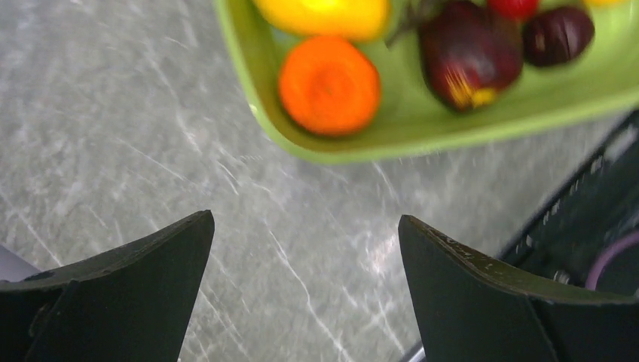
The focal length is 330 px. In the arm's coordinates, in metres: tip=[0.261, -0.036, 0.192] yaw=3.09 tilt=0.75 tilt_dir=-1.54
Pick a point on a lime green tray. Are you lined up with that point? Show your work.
Lime green tray: pixel (564, 94)
Spot straight below the gripper: (328, 175)
Gap right in the image ≈ 0.193 m
Gap up in the image ≈ 0.074 m
Image right, in the arm's axes = (cos(yaw), sin(yaw)) = (cos(3.09), sin(3.09)) = (-0.999, 0.052)
Image up, in the arm's axes = (-sin(yaw), cos(yaw)) = (-0.052, -0.999)
Move = gap right * image right + gap up * image up = 0.193 * (-0.999, 0.052) + 0.074 * (-0.052, -0.999) = (-0.197, -0.064) m
Goal = tip + move = (0.261, -0.036) + (-0.197, -0.064) = (0.064, -0.100) m
Distance to move = sqrt((-0.197)^2 + (-0.064)^2) = 0.207 m
Lined up (within 0.02 m)? 0.207 >= 0.02, so no
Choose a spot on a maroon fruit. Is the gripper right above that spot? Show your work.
Maroon fruit: pixel (557, 34)
Spot straight below the gripper: (328, 175)
Gap right in the image ≈ 0.179 m
Gap up in the image ≈ 0.118 m
Image right, in the arm's axes = (cos(yaw), sin(yaw)) = (cos(3.09), sin(3.09)) = (-0.999, 0.052)
Image up, in the arm's axes = (-sin(yaw), cos(yaw)) = (-0.052, -0.999)
Move = gap right * image right + gap up * image up = 0.179 * (-0.999, 0.052) + 0.118 * (-0.052, -0.999) = (-0.185, -0.109) m
Goal = tip + move = (0.261, -0.036) + (-0.185, -0.109) = (0.076, -0.145) m
Distance to move = sqrt((-0.185)^2 + (-0.109)^2) = 0.215 m
Lined up (within 0.02 m)? 0.215 >= 0.02, so no
